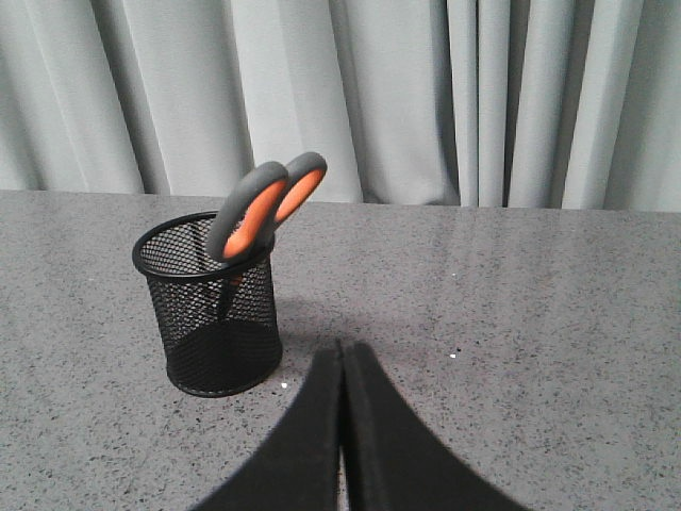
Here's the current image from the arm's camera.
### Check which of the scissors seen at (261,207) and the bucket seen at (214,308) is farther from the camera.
The bucket is the farther one.

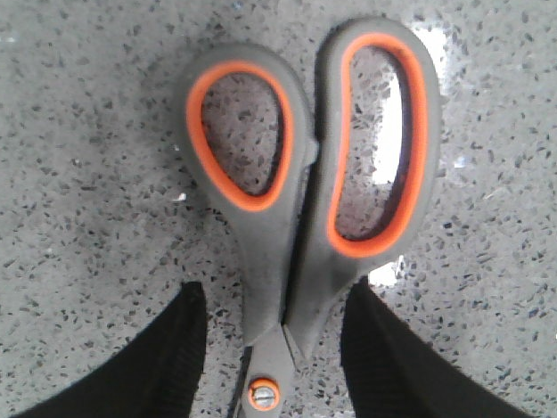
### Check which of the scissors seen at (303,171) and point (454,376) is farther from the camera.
The scissors seen at (303,171) is the farther one.

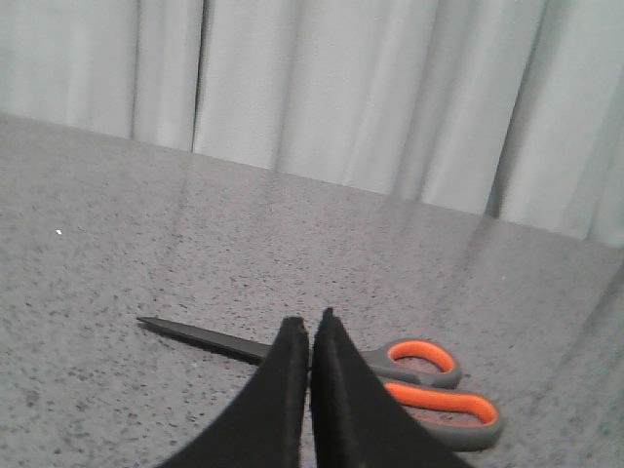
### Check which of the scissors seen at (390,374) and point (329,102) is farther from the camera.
Point (329,102) is the farther one.

